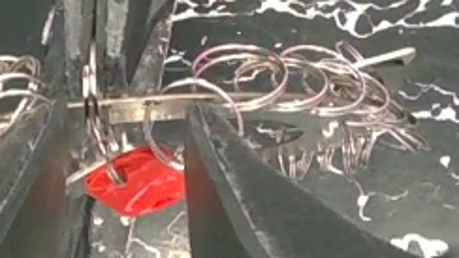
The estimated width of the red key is 2 centimetres.
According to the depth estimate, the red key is 16 centimetres from the camera.
